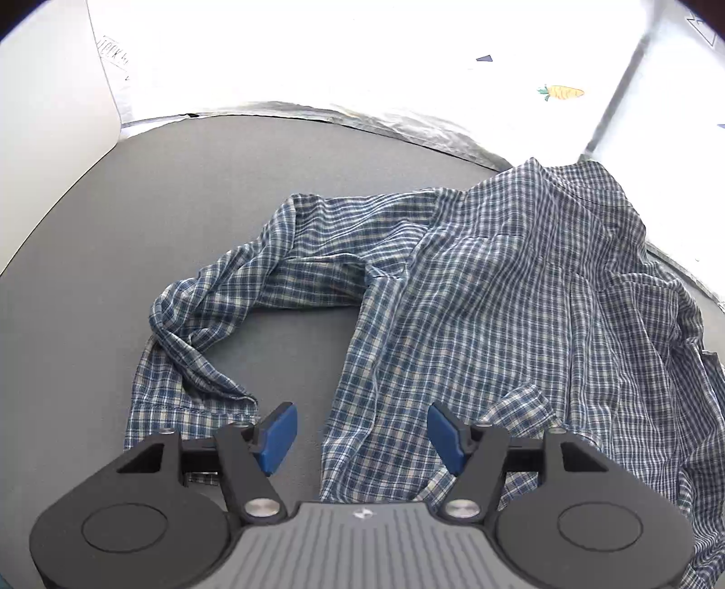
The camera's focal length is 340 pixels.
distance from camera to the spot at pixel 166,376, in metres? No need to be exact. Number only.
0.20
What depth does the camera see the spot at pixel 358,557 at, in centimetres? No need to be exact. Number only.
4
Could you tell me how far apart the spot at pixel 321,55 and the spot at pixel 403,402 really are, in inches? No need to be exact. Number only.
19
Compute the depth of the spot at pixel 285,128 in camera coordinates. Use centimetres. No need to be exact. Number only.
42
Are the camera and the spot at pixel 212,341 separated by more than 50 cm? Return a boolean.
false
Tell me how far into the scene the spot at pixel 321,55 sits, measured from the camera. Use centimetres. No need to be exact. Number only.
37
